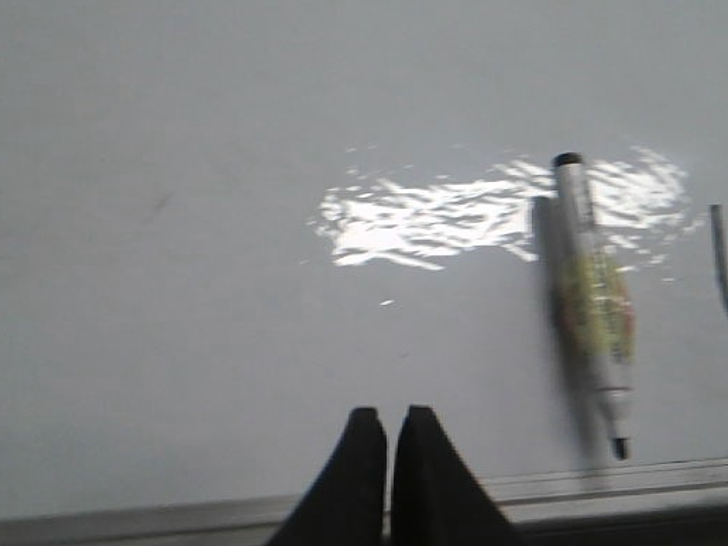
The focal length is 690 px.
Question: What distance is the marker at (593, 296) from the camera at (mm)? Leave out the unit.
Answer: 278

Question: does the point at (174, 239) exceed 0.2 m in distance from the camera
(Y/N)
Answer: Y

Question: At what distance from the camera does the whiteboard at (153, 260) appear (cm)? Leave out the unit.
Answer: 30.4

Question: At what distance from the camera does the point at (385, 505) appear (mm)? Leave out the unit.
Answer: 209

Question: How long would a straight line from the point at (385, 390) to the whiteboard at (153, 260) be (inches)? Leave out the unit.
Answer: 4.5

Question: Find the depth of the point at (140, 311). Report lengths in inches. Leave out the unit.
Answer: 11.7

